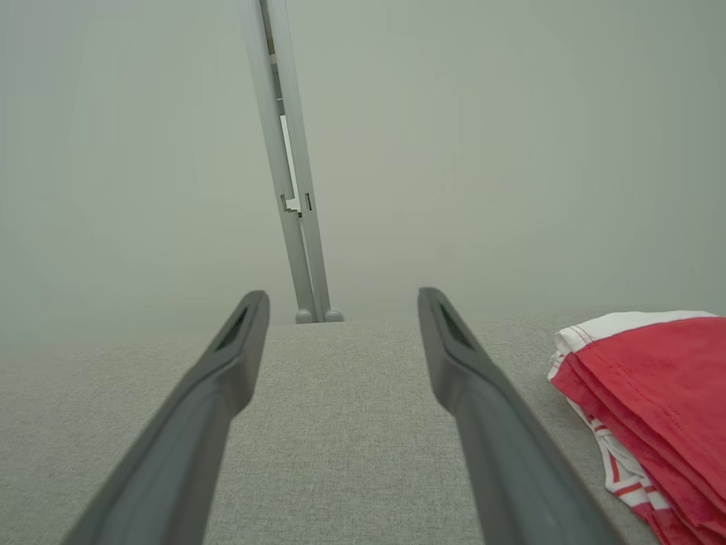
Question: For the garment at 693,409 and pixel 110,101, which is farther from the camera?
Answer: pixel 110,101

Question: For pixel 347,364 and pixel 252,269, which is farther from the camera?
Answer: pixel 252,269

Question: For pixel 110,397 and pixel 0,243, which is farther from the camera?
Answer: pixel 0,243

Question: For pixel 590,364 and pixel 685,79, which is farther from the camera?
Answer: pixel 685,79

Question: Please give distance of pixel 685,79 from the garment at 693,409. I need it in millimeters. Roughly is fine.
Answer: 686

